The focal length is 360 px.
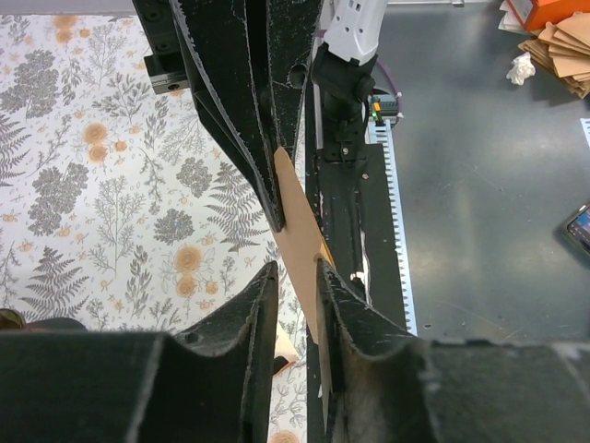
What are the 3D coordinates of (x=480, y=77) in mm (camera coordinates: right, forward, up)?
(332, 659, 266)

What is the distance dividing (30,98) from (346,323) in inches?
31.00

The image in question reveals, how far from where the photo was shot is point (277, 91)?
14.2 centimetres

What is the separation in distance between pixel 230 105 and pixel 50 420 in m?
0.13

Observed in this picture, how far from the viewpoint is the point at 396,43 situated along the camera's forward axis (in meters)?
0.69

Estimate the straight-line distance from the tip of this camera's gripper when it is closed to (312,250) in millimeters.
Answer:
16

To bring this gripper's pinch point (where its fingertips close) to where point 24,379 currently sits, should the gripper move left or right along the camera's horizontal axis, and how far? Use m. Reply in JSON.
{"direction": "left", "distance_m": 0.022}

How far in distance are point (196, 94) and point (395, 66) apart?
0.59 m

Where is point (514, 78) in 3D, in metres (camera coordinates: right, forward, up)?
(0.387, 0.646, 0.259)

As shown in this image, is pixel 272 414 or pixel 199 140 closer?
pixel 272 414

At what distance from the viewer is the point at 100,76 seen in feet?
2.17

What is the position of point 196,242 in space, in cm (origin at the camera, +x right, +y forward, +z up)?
(-16.0, 55.7, -3.0)

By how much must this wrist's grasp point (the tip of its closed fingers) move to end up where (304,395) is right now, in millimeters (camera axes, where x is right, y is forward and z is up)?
(8, 338, -215)

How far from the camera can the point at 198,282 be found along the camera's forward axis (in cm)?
53.7

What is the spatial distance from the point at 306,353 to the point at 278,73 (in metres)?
0.44

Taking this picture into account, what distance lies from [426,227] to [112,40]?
2.215 ft

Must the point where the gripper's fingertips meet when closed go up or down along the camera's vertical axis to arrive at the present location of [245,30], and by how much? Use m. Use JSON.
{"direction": "up", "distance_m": 0.084}

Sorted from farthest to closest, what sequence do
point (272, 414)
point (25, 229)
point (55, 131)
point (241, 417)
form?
point (55, 131), point (25, 229), point (272, 414), point (241, 417)

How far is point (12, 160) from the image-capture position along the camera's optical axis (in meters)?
0.60

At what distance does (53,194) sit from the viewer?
0.58 meters

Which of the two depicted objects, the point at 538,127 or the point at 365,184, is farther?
the point at 538,127

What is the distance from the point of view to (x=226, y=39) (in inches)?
4.74

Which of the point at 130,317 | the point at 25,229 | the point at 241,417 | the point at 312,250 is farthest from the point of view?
the point at 25,229

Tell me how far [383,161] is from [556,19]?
1.397 ft

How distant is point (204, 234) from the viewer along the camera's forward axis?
1.840ft

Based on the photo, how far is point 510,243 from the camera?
556 millimetres

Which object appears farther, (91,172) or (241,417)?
(91,172)
